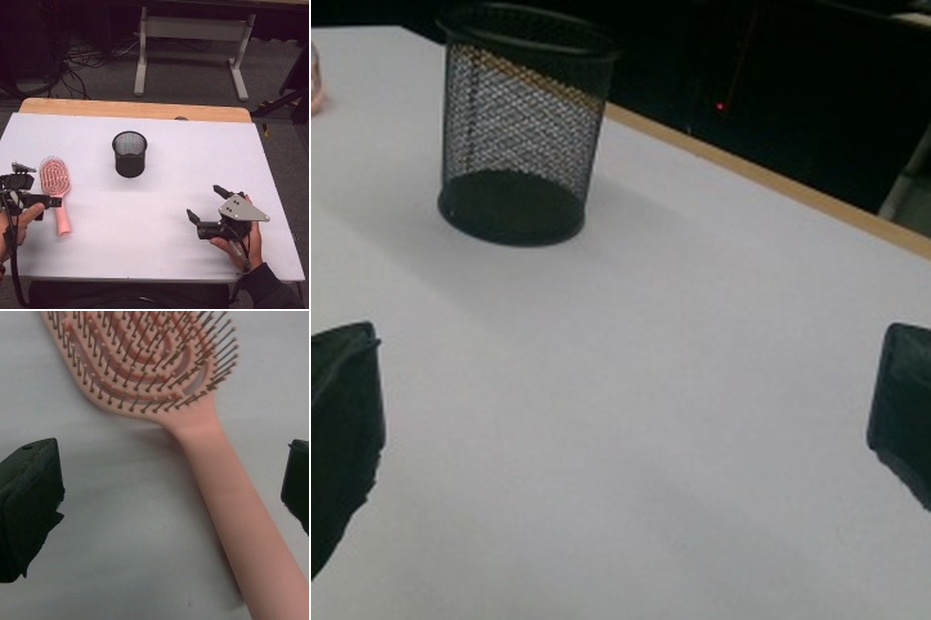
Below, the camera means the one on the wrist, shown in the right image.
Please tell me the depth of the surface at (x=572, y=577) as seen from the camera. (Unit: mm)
155 millimeters
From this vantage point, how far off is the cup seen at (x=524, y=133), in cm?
26 centimeters
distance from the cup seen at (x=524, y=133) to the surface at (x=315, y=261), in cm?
11 centimeters
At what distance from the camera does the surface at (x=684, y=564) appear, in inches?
7 inches
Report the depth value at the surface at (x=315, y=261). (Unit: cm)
24 centimeters
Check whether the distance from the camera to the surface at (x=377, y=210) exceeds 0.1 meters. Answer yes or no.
yes
